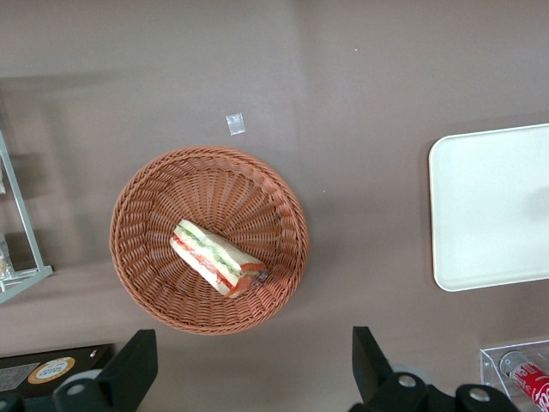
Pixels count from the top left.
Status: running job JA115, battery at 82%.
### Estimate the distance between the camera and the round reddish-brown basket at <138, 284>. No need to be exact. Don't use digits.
Fifty-two centimetres

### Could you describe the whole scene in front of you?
A round reddish-brown woven basket holding a sandwich sits on a grey surface, with a small clear scrap lying just above it. A pale rectangular tray is on the right, and a red can in a clear holder is at the lower right. My black gripper fingers come in at the bottom, near a black box with a round label, and part of a light-coloured frame shows on the left.

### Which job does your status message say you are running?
I am running job JA115.

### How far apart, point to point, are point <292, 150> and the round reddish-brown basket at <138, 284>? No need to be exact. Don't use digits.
Thirty-two centimetres

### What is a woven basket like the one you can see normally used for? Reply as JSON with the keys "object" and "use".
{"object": "woven basket", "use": "holding or serving food and other small items"}

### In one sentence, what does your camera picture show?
It shows a sandwich in a round woven basket on a grey surface, with a pale tray to the right and my black gripper fingers at the bottom.

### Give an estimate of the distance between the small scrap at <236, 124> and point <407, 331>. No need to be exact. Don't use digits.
Forty-seven centimetres

